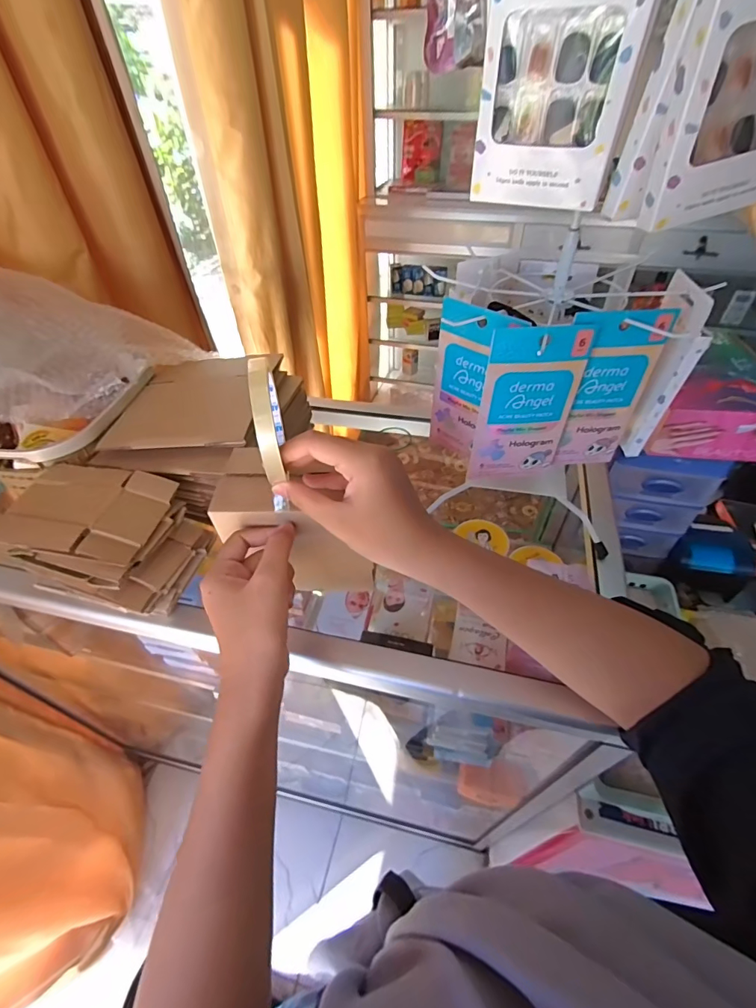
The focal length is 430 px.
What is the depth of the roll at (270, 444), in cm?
32.6
